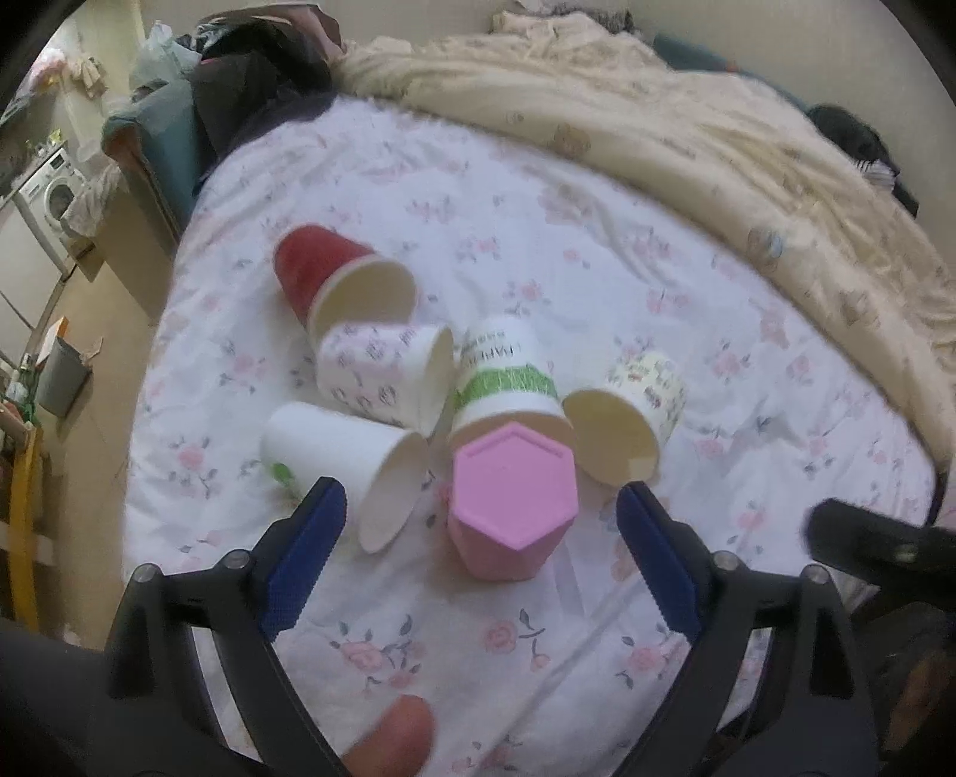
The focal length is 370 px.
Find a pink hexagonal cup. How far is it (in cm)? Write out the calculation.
Location: (512, 484)
Opposite edges: (451, 496), (578, 509)
Apparent size = sqrt((578 - 451)^2 + (509 - 496)^2) = 128 px
Physical size ≈ 4.9 cm
Depth = focal length * physical size / apparent size = 370 * 4.9 / 128 = 14.2 cm
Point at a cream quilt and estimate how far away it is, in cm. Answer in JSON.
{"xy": [728, 155], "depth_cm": 40.1}
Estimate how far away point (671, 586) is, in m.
0.07
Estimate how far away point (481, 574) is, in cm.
18.1
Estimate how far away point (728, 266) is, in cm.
33.4
